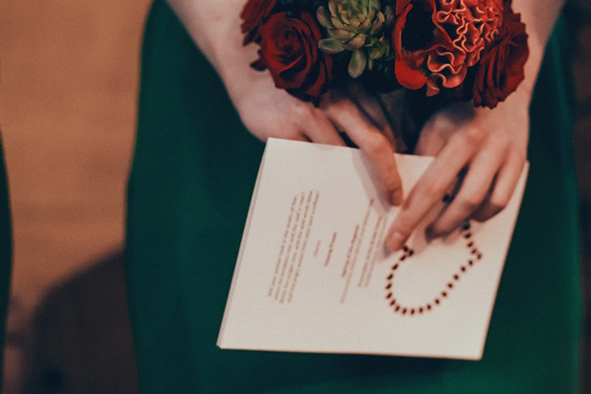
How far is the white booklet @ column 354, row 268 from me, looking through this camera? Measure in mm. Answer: 631 mm
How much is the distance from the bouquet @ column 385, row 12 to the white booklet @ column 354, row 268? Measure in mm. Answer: 212 mm
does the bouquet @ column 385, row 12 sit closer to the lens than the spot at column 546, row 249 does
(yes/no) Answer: yes
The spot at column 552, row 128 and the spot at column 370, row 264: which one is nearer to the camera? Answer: the spot at column 370, row 264
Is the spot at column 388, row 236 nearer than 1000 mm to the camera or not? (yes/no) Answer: yes
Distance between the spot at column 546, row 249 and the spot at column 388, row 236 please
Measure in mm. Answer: 183 mm
